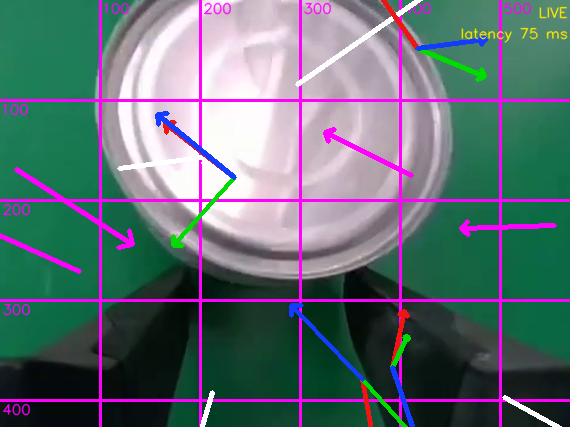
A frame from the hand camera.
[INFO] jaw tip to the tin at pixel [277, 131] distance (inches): 1.9
